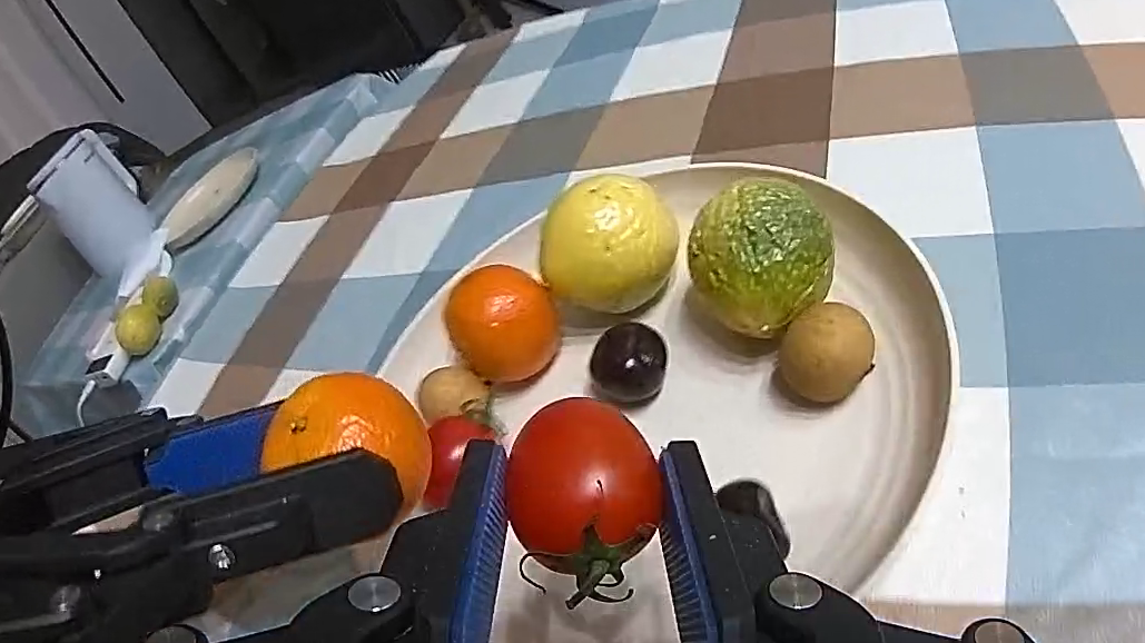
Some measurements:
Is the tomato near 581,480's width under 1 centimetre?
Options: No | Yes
No
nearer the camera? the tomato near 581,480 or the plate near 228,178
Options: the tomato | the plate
the tomato
